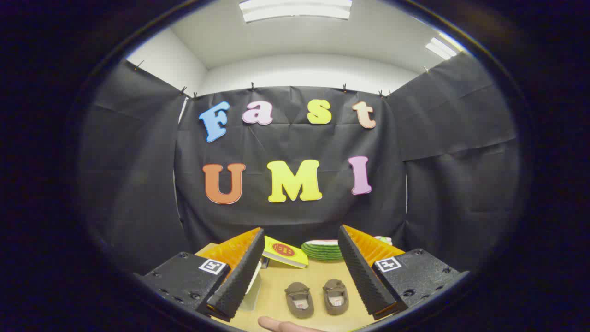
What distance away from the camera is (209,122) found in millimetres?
1035

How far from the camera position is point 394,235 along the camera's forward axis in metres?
0.90

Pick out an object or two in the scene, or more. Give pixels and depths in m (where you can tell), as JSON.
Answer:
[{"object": "clear storage box", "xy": [252, 288]}, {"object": "yellow booklet", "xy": [285, 251], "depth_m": 0.650}]

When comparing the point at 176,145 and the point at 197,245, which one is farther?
the point at 176,145

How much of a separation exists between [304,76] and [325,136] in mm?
804

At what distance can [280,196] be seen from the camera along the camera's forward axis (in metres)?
0.95

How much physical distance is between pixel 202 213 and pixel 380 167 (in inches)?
54.84

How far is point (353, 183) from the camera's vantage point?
38.25 inches

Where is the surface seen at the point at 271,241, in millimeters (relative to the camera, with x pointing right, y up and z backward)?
(-154, -465, -707)

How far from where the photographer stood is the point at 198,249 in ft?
2.64

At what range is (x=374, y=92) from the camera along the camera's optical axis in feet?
3.81

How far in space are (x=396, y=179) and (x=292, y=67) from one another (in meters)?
1.62

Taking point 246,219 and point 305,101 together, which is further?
point 305,101

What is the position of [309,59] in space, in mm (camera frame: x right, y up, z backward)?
(122, 1485, -1307)

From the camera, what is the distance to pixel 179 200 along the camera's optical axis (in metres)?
0.88

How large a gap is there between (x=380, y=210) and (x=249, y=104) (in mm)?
1408

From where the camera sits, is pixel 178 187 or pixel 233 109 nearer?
pixel 178 187

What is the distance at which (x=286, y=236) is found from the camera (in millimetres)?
874
